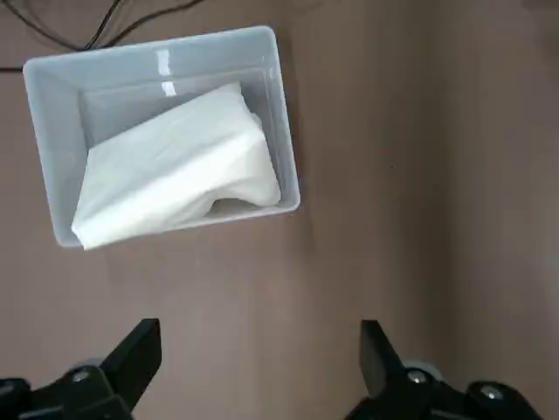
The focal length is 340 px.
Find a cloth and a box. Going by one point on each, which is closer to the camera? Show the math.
Cloth: at (155, 177), depth ≈ 39.8 cm
Box: at (88, 96), depth ≈ 52.7 cm
Depths: 39.8 < 52.7
Closer to the camera: cloth
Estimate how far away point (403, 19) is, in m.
0.54
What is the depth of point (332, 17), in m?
0.54
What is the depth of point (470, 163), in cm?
55.5
